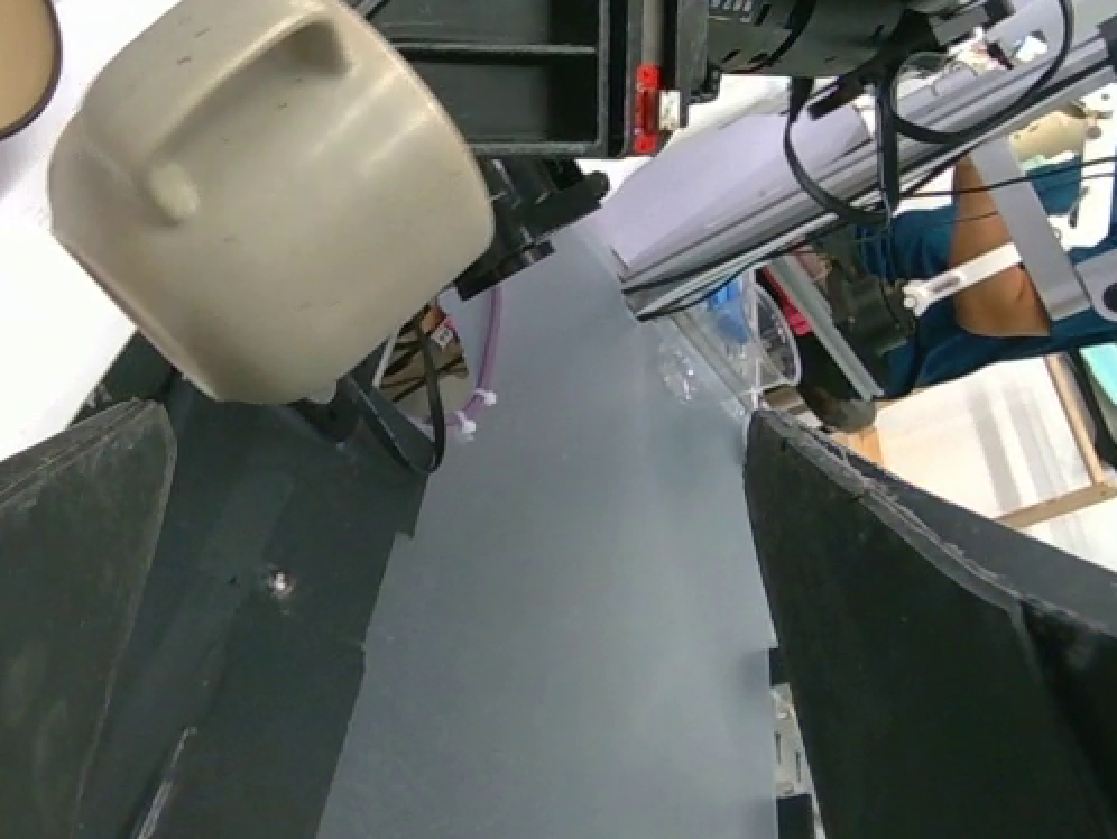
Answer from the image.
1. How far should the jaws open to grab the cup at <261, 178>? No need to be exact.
About 56 mm.
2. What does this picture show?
A beige mug seen between the dark jaws of a gripper, above a grey surface, with black equipment, cables, metal rails and part of a person in the background.
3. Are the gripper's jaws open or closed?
Open, with a wide gap.
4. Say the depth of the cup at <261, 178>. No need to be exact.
About 137 mm.
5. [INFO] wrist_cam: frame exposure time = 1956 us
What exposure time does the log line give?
The log line gives an exposure time of 1956 us.
